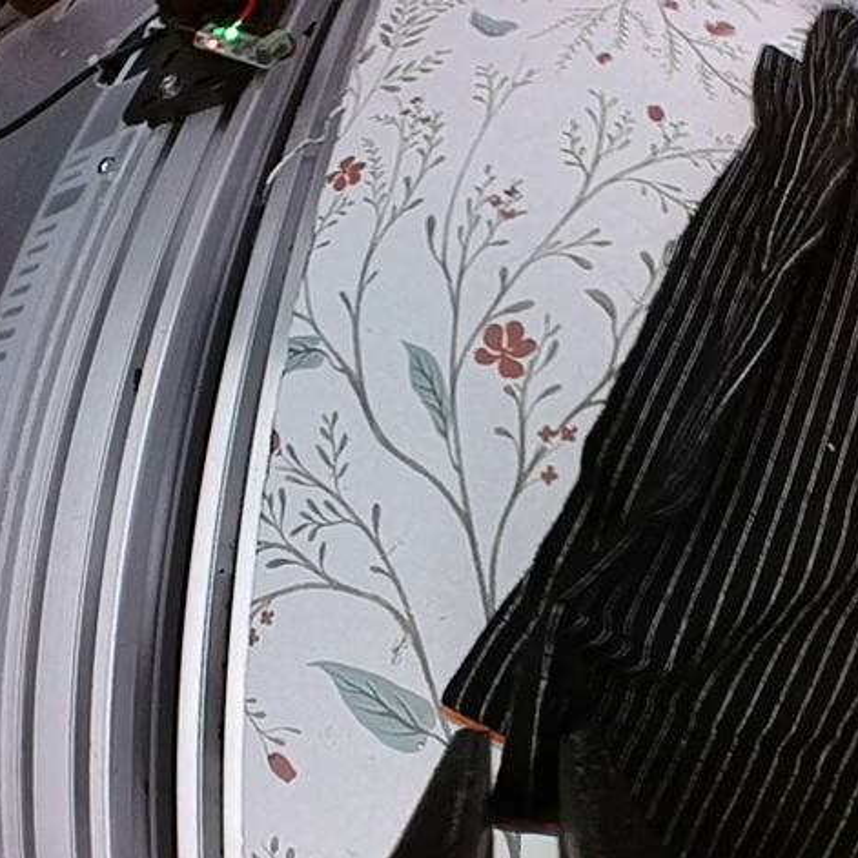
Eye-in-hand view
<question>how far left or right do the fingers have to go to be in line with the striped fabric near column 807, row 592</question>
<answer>0.059 m right.</answer>
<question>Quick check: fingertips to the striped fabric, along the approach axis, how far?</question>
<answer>The striped fabric: 0.029 m.</answer>
